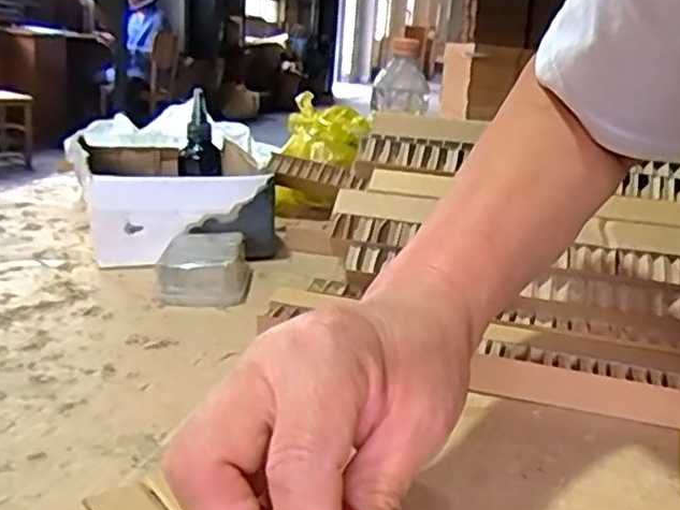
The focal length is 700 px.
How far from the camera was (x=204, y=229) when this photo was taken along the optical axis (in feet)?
2.106

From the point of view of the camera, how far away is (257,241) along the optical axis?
65.2 centimetres

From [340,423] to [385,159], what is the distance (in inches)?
15.22

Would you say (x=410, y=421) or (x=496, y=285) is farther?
(x=496, y=285)

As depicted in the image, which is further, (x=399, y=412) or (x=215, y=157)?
(x=215, y=157)

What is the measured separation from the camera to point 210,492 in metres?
0.206

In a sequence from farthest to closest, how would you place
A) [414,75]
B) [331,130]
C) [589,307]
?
[414,75] > [331,130] > [589,307]

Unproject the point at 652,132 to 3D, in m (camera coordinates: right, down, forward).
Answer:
(0.156, -0.061, 0.337)

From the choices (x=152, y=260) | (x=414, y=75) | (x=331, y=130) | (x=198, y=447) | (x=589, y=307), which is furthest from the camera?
(x=414, y=75)

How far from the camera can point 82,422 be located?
387 mm

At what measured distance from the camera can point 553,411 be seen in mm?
425

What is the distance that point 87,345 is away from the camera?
0.478 m

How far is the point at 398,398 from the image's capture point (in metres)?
0.234

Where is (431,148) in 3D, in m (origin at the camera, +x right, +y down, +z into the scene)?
(0.076, -0.087, 0.573)

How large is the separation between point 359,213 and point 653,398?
0.827 ft

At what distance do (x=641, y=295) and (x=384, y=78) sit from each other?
1.894ft

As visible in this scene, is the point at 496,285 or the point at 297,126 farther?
the point at 297,126

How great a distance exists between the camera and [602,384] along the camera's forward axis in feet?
1.370

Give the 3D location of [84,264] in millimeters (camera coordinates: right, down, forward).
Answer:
(-218, 9, 627)

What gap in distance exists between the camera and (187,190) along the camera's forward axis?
620 mm

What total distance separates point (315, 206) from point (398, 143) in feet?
0.913

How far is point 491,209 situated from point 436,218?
27 millimetres

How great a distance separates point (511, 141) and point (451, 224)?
7.6 centimetres
